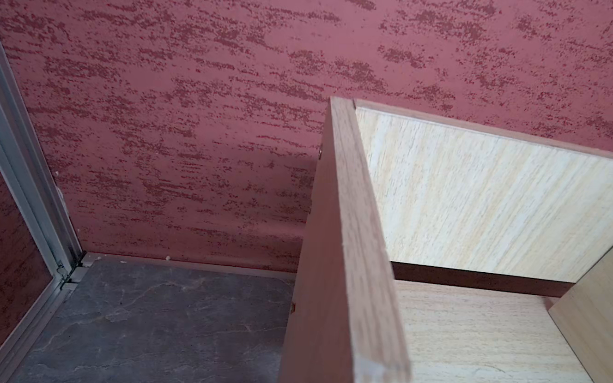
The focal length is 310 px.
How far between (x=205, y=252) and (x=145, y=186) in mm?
136

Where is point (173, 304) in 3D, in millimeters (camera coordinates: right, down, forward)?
(-189, 154, 456)

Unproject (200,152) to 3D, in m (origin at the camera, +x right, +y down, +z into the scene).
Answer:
(-0.138, -0.047, 0.437)

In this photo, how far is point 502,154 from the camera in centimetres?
14.7

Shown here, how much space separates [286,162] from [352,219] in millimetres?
360

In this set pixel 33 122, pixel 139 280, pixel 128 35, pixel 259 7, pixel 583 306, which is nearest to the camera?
pixel 583 306

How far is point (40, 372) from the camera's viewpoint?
0.37 m

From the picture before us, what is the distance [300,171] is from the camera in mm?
449

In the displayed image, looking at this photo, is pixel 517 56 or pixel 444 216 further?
pixel 517 56

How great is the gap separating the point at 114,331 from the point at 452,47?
0.53 meters

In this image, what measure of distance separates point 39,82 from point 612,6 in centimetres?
63.9

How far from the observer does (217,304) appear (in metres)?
0.47

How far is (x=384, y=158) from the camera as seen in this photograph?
15.1 cm

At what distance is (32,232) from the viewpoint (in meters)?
0.47

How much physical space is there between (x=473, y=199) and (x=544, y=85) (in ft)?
1.04

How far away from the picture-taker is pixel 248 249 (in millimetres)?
535

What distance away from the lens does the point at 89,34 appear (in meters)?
0.37

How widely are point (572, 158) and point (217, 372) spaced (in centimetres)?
41.4

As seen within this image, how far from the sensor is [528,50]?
350 mm

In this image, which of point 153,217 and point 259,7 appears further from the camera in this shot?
point 153,217

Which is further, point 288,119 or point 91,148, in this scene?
point 91,148

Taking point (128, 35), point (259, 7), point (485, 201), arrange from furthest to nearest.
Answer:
point (128, 35) > point (259, 7) > point (485, 201)

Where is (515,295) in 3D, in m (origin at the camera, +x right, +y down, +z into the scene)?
(0.162, 0.075, 0.219)
